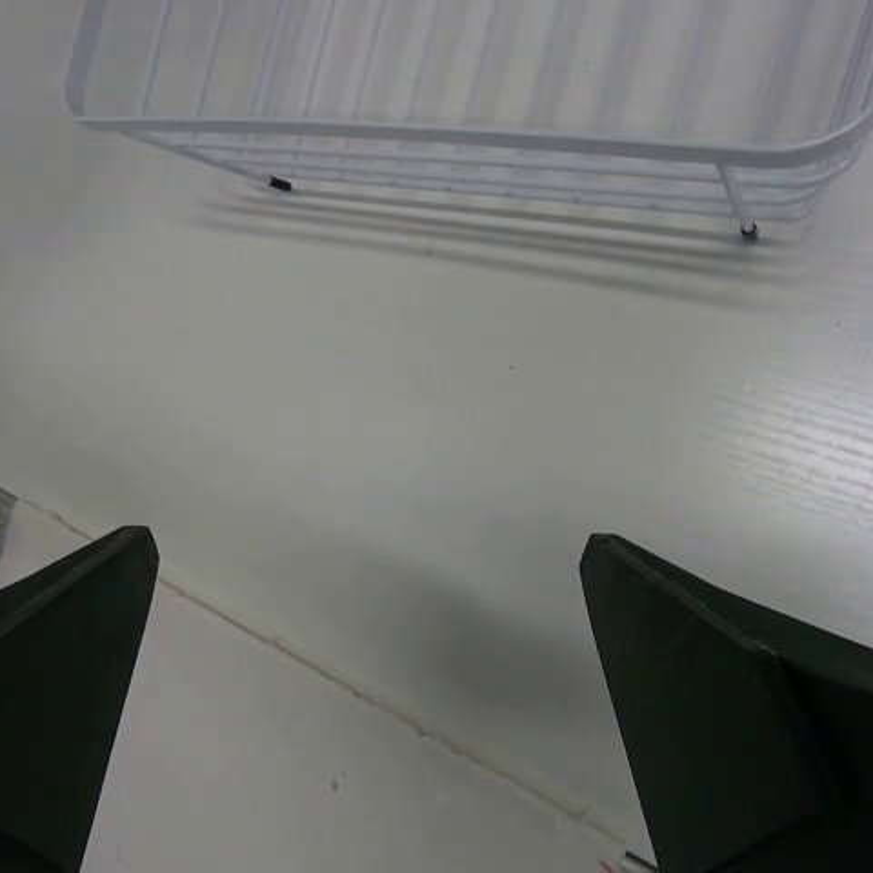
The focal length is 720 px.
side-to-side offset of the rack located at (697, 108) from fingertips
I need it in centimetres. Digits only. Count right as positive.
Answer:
13.1
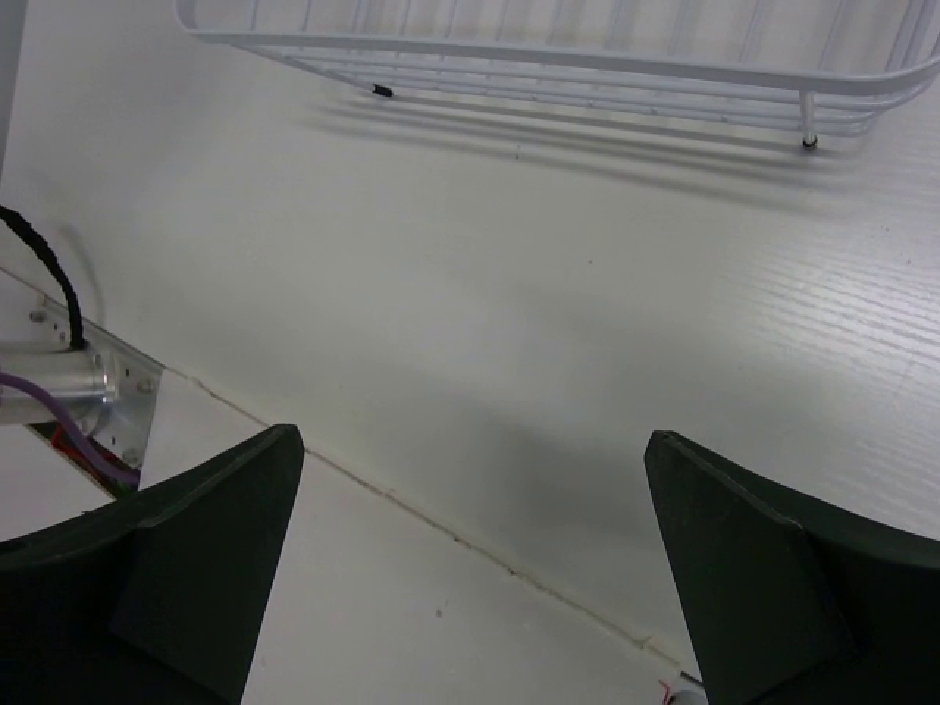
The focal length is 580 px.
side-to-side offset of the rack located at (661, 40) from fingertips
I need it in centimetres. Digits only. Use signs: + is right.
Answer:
8.9
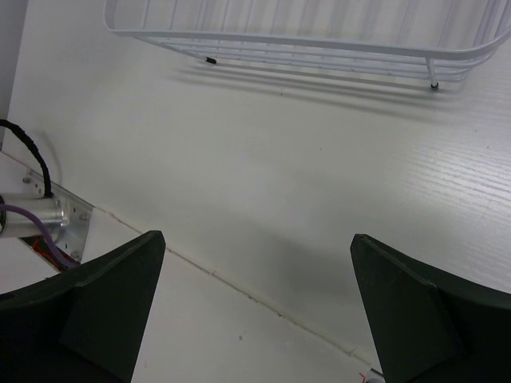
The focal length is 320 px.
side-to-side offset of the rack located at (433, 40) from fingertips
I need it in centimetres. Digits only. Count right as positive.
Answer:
14.1
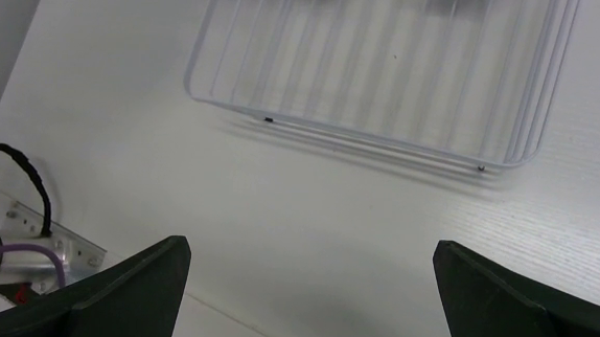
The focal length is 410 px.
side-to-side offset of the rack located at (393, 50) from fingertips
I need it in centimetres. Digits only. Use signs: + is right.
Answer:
8.7
